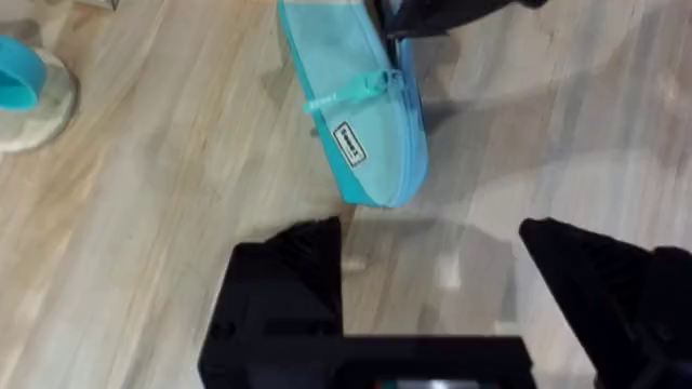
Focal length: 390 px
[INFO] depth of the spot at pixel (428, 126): 34.5 cm.
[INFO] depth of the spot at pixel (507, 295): 32.2 cm.
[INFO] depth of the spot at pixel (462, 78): 35.0 cm.
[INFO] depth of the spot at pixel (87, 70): 36.6 cm.
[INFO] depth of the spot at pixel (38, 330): 33.1 cm.
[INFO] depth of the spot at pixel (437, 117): 34.6 cm.
